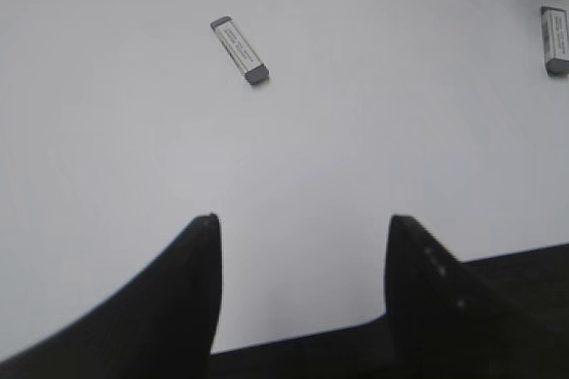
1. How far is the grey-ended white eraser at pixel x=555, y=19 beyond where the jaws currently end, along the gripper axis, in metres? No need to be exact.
Something like 0.29 metres.
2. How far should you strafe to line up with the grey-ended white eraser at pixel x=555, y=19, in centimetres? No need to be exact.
About 20 centimetres right.
